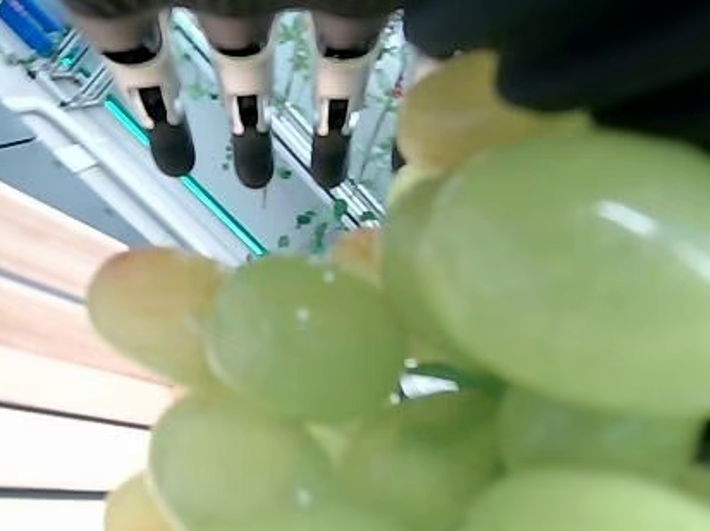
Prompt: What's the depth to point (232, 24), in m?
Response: Close to 0.114 m.

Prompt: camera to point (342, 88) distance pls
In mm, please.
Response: Close to 156 mm.

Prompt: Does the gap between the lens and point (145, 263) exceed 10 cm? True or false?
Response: False

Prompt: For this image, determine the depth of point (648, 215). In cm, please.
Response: 5.2 cm, roughly.

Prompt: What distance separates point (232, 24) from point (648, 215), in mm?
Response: Somewhere around 92 mm.

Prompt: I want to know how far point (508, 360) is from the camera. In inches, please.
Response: The depth is 2.3 in.

